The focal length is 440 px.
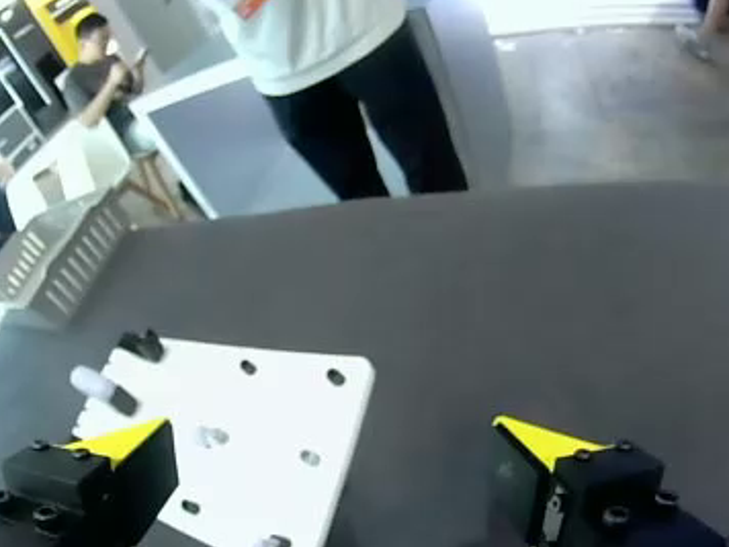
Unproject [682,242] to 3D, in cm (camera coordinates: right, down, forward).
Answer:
(24.0, -2.3, 26.2)

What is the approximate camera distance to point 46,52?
13.737ft

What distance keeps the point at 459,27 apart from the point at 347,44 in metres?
0.552

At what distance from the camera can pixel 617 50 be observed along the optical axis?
1773 mm

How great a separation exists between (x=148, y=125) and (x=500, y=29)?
2144mm

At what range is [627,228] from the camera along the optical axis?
29.3cm

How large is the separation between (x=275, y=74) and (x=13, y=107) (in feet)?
19.725

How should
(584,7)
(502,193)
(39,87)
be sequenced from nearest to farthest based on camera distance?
(502,193), (584,7), (39,87)

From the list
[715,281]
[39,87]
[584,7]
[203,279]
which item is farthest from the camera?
[39,87]

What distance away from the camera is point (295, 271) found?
0.405 m

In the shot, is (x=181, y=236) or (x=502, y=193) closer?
(x=502, y=193)

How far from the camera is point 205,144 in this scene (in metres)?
1.670

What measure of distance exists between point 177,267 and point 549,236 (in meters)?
0.407

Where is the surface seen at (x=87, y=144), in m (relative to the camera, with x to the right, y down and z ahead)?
(-1.290, -0.608, 1.664)

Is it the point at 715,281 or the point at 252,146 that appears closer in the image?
the point at 715,281

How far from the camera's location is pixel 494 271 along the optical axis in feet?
1.051

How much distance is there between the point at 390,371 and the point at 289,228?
0.218 metres

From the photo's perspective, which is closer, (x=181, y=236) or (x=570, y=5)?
(x=181, y=236)

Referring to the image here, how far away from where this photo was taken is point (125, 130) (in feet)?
6.224

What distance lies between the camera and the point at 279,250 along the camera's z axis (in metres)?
0.435

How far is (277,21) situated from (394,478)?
27.82 inches

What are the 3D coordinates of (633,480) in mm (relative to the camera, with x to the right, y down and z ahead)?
(52, 40, 65)

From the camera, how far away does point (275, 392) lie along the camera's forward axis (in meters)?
0.311
